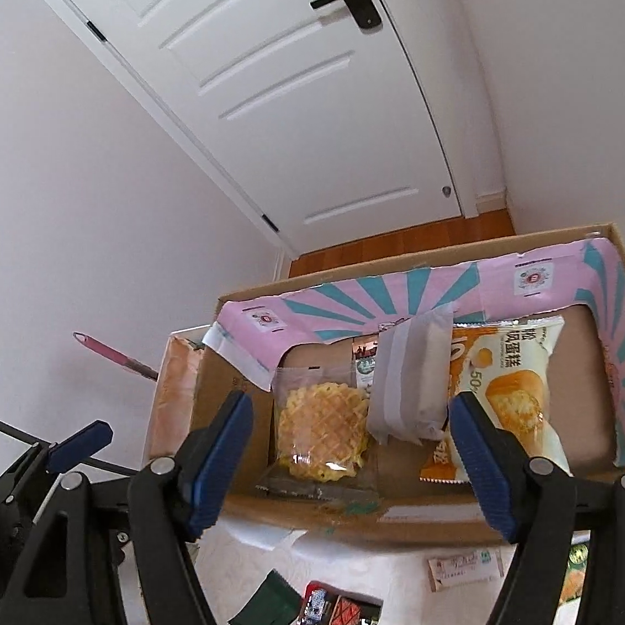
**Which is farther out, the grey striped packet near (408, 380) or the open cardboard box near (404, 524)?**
The grey striped packet lies farther out.

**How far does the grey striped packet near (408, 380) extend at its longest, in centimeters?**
around 9.0 centimeters

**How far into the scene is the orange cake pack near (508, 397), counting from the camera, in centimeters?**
Its depth is about 19.1 centimeters.

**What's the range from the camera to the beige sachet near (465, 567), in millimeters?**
The beige sachet near (465, 567) sits about 181 millimeters away.

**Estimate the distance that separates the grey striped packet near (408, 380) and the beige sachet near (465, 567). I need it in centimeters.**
15.0 centimeters or so.

